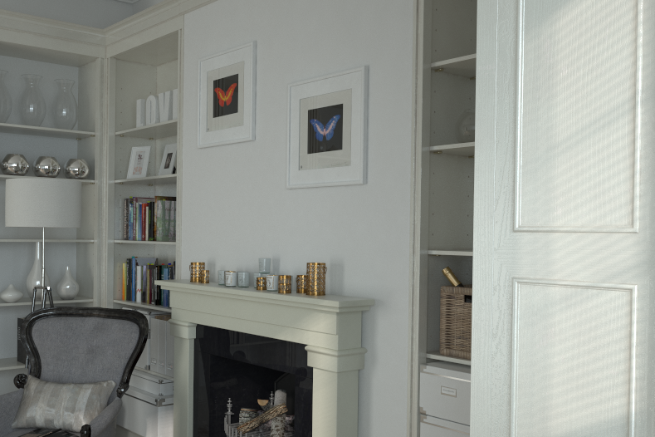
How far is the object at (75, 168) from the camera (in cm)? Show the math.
Opposite edges: (64, 168), (89, 168)
Actual size: about 17.2 cm
Size in pixels = 89 - 64 = 25 px
Focal length: about 740 px
Distance from the camera = focal length * actual size / size in pixels = 740 * 17.2 / 25 = 509.1 cm
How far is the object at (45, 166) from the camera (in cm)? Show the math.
Opposite edges: (33, 168), (60, 168)
Actual size: about 18.4 cm
Size in pixels = 60 - 33 = 27 px
Distance from the camera = focal length * actual size / size in pixels = 740 * 18.4 / 27 = 504.3 cm
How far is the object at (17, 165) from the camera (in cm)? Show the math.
Opposite edges: (0, 164), (29, 164)
Actual size: about 18.5 cm
Size in pixels = 29 - 0 = 29 px
Distance from the camera = focal length * actual size / size in pixels = 740 * 18.5 / 29 = 472.1 cm
